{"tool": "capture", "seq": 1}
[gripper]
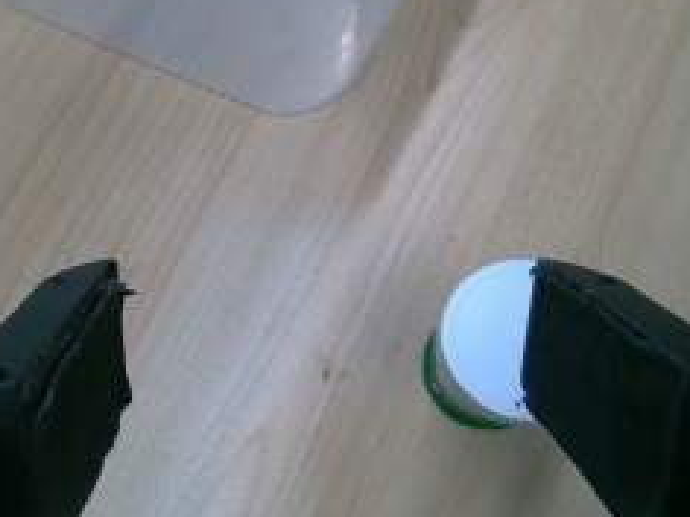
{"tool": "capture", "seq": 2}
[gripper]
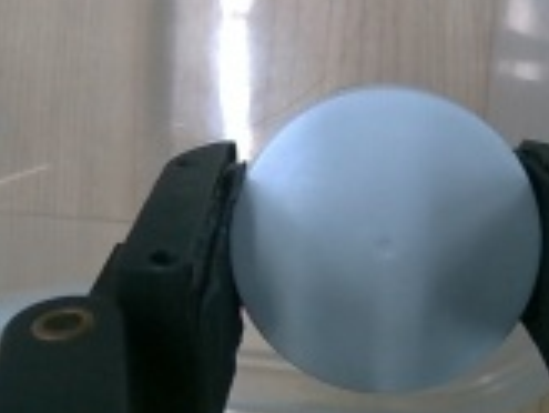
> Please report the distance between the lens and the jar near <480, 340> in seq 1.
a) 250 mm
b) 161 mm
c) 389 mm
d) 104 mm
b
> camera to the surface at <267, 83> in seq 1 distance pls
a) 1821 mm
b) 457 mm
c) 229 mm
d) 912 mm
c
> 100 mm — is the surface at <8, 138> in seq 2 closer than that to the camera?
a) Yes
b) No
b
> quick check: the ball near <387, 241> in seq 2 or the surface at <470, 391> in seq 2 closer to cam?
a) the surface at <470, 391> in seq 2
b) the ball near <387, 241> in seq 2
b
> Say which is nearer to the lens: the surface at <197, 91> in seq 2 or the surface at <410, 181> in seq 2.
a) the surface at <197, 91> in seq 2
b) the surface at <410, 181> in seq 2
b
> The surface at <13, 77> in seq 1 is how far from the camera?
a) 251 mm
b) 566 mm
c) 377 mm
a
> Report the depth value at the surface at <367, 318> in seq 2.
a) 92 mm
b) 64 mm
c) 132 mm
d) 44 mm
a
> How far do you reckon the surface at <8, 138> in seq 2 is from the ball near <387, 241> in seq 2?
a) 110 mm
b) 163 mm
b
